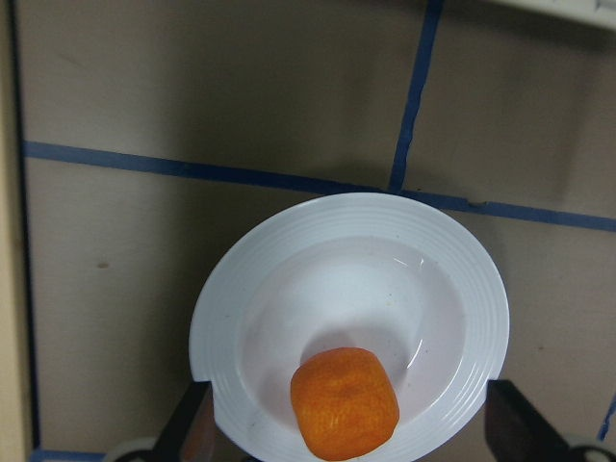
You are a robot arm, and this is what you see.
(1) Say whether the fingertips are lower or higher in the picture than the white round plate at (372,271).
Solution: lower
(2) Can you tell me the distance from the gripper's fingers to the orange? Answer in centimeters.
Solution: 14.6
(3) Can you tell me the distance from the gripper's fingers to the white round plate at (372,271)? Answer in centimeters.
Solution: 18.4
